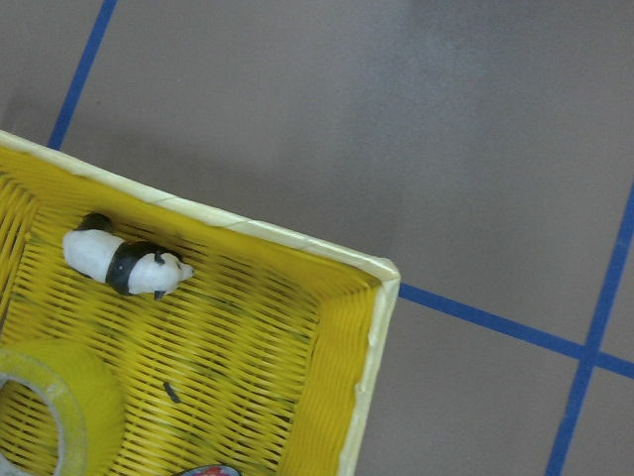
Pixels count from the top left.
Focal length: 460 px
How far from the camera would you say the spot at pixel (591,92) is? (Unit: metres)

0.322m

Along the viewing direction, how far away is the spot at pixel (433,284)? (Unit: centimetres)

31.7cm

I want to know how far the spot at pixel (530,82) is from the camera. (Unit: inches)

12.8in

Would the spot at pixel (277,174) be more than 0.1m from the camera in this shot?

yes

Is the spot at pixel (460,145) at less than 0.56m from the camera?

yes

